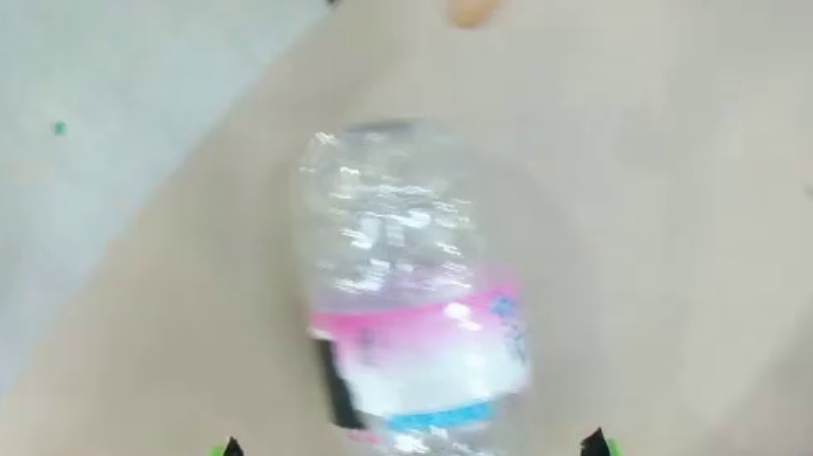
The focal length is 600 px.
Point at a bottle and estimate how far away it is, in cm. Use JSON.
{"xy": [417, 332], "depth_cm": 14.3}
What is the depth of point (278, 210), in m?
0.186
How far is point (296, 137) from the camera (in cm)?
18.2
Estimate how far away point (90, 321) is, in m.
0.188
